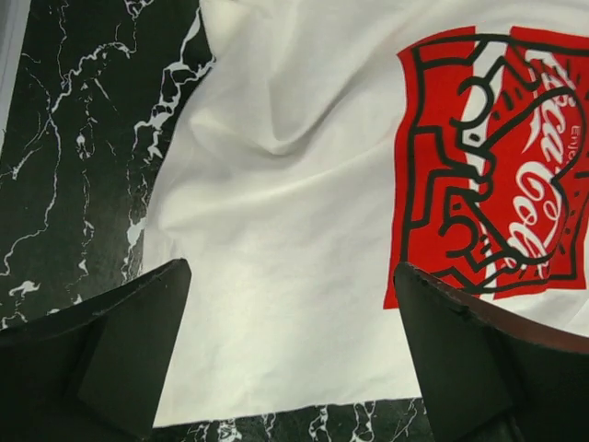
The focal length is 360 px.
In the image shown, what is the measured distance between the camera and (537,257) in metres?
0.372

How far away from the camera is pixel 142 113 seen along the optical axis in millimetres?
291

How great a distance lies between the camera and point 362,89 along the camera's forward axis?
32.1cm

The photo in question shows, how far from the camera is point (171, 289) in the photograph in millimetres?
129

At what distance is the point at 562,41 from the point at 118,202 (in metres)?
0.437

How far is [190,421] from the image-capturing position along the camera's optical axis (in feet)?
1.119

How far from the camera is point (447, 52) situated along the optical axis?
1.062 feet

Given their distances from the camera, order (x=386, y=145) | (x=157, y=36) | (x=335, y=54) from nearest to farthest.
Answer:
(x=157, y=36)
(x=335, y=54)
(x=386, y=145)

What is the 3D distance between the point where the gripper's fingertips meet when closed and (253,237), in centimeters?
17.8

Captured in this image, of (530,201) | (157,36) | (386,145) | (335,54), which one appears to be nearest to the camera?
(157,36)

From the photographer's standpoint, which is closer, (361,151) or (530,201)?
(361,151)

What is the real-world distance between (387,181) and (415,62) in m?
0.110

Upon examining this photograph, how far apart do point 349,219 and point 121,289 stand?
0.833 ft

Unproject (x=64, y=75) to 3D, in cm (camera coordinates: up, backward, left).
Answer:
(11.6, -27.6, 18.0)

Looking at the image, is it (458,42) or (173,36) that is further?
(458,42)

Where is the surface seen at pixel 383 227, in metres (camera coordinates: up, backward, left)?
(-0.003, -0.346, -0.084)

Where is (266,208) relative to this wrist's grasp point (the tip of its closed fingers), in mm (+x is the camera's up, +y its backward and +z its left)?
(33, -172, 24)

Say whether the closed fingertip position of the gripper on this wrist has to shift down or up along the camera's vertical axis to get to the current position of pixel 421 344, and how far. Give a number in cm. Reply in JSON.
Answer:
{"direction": "down", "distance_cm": 2.1}

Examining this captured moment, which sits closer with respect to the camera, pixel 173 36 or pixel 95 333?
pixel 95 333

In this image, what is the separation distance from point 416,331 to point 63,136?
29.7 centimetres

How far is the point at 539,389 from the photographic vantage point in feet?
0.204

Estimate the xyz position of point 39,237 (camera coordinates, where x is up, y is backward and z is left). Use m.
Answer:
(-0.010, -0.291, 0.211)

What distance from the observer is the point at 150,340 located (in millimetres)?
110

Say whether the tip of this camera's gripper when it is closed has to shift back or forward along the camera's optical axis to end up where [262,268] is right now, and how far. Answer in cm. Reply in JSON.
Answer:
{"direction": "forward", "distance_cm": 18.1}

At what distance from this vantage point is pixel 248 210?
1.045ft

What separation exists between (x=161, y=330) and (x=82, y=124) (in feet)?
0.776

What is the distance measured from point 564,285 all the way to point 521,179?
14.4 cm
